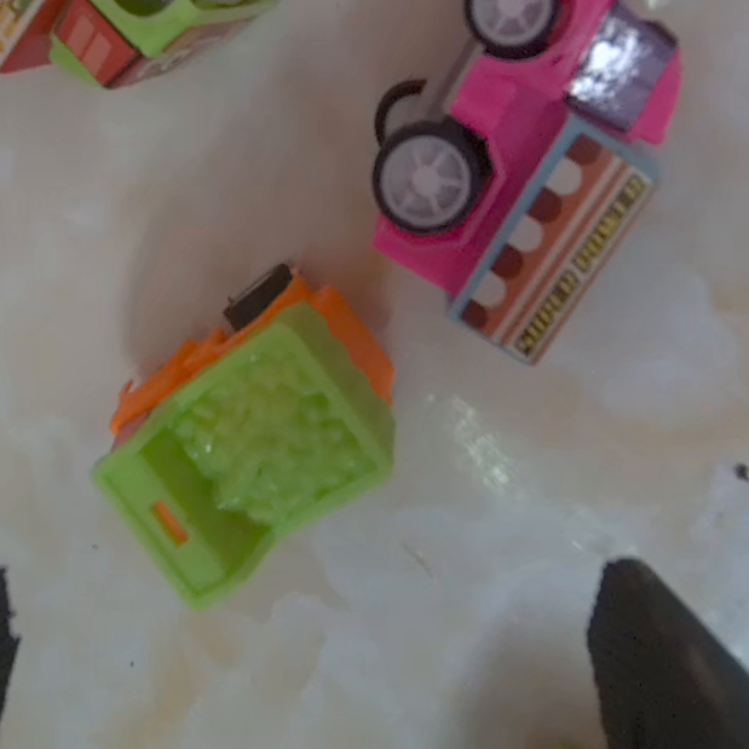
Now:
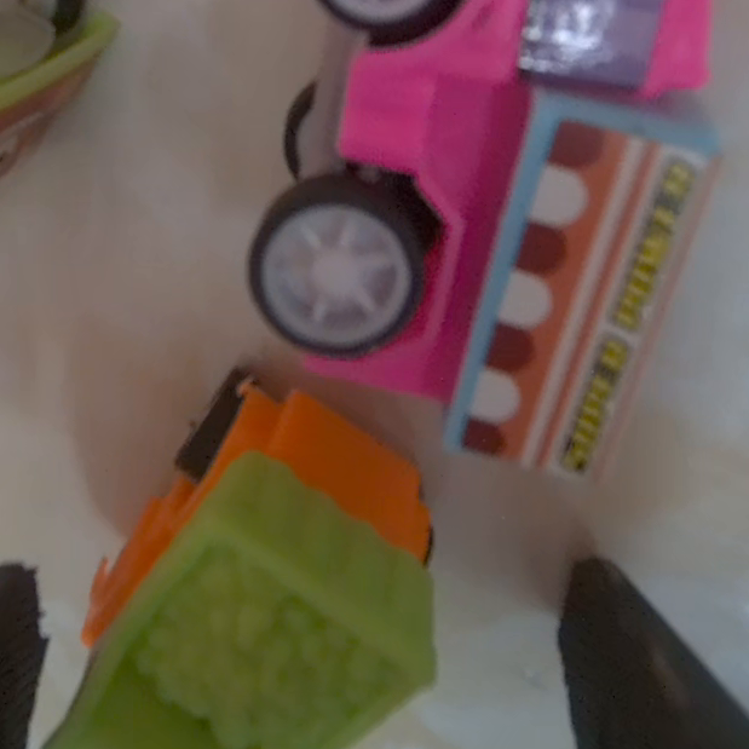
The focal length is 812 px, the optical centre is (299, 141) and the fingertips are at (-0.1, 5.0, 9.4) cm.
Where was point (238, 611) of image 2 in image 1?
[273, 400]
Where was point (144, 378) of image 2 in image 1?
[204, 256]
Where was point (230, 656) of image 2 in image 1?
[256, 432]
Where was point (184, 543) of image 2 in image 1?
[251, 341]
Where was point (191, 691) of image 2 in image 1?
[219, 451]
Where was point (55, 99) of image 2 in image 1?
[227, 32]
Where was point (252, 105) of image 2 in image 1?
[355, 85]
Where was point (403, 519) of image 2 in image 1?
[381, 384]
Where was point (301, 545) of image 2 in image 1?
[331, 366]
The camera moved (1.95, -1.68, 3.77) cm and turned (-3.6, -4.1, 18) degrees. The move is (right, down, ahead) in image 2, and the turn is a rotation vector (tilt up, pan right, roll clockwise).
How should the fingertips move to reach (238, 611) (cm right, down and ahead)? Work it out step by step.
In image 1: (273, 400)
Lens distortion: small
With the camera's turn undone = (273, 400) rotated by (3.6, 4.1, -18) degrees = (402, 333)
Disparity in y = 333 − 611 = -278 px
Pixels from centre = 333 − 141 = 192 px
Depth = (focal length × move down − pixels from centre × move ahead) / disparity = (812 × (-1.68) − 192 × 3.77) / (-278) = (-1364.16 − 723.84) / (-278) = -2088 / (-278) = 7.5 cm
Right of the camera ≈ -0.6 cm
Down from the camera ≈ 4.1 cm
From the fingertips = (right, down, depth) − fingertips = (-0.6, 4.1, 7.5) − (-0.1, 5.0, 9.4) = (-0.5, -0.9, -1.9) cm
Would closing now pinch that exact spot? maybe
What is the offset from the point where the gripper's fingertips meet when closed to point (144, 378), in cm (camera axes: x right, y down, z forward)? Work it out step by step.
In image 1: (204, 256)
Lens distortion: small
With the camera's turn undone = (204, 256) rotated by (3.6, 4.1, -18) degrees = (294, 219)
Disparity in y = 219 − 378 = -159 px
Pixels from centre = 219 − 141 = 78 px
Depth = (focal length × move down − pixels from centre × move ahead) / disparity = (812 × (-1.68) − 78 × 3.77) / (-159) = (-1364.16 − 294.06) / (-159) = -1658.22 / (-159) = 10.4 cm
Right of the camera ≈ -2.0 cm
Down from the camera ≈ 2.8 cm
From the fingertips = (right, down, depth) − fingertips = (-2.0, 2.8, 10.4) − (-0.1, 5.0, 9.4) = (-1.9, -2.2, 1.0) cm
Would closing now pinch that exact spot? no
